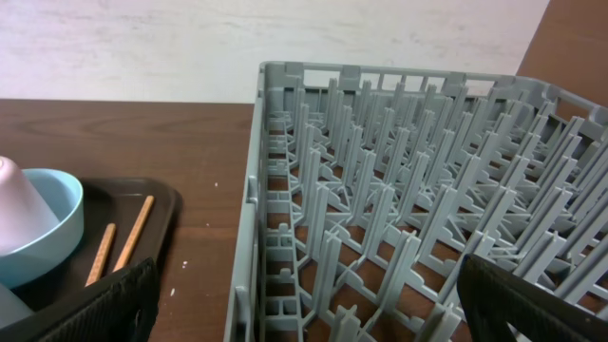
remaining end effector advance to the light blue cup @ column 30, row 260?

11.2 cm along the approach axis.

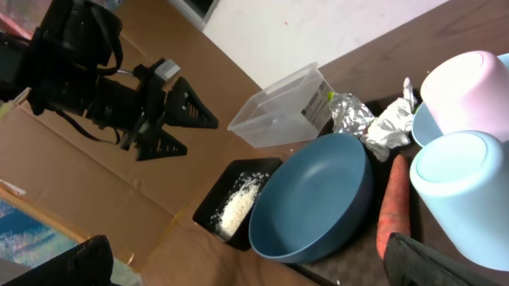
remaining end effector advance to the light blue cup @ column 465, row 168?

8.8 cm along the approach axis.

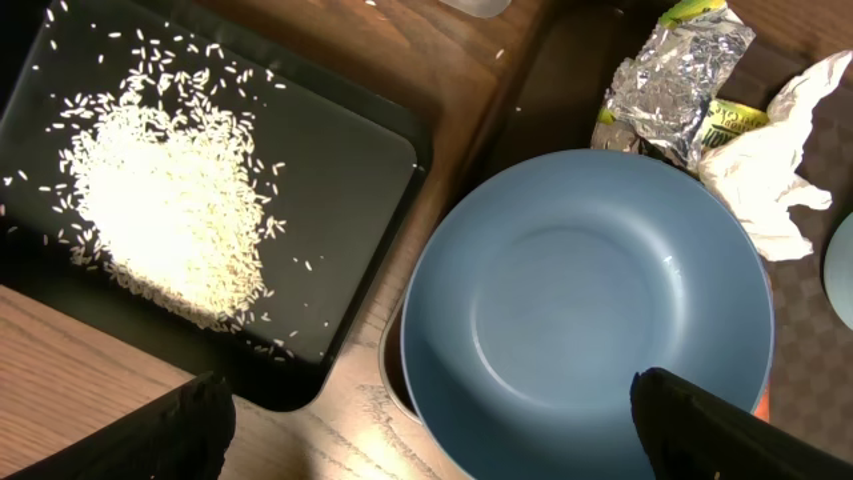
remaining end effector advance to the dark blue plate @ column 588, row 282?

16.7 cm along the approach axis.

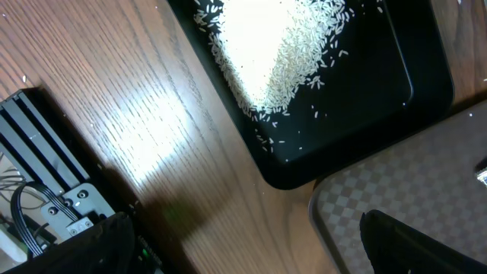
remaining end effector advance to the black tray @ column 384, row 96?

17.5 cm along the approach axis.

